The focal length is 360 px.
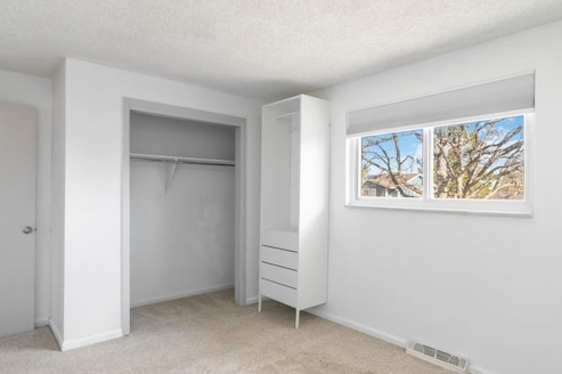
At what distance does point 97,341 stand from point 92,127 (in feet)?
6.14

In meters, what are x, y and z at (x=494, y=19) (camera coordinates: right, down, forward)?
(1.34, -1.05, 2.32)

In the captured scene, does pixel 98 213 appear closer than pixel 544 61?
No

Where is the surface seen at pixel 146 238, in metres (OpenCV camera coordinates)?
(-1.59, 0.62, 4.27)

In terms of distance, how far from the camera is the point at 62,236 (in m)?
3.11

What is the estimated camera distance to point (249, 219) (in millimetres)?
4254

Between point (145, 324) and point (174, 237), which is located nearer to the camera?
point (145, 324)

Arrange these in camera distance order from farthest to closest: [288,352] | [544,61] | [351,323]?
[351,323]
[288,352]
[544,61]

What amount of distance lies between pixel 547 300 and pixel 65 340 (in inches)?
142

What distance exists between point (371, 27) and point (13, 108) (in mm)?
3193

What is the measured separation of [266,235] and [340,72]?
181 centimetres

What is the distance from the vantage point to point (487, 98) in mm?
2642

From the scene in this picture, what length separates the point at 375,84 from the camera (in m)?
3.39

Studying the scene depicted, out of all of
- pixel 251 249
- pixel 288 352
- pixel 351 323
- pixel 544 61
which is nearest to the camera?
pixel 544 61

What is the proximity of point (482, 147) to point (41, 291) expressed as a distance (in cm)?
420

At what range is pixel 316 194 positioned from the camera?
3654mm

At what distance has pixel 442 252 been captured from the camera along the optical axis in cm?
285

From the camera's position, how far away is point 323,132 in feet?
12.2

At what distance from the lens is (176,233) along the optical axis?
14.7 ft

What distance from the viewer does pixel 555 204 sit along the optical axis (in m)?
2.30

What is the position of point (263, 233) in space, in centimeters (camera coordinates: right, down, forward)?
(-19, 51, 395)

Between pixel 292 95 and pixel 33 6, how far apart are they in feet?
8.46

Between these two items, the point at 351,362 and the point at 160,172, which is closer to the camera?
the point at 351,362
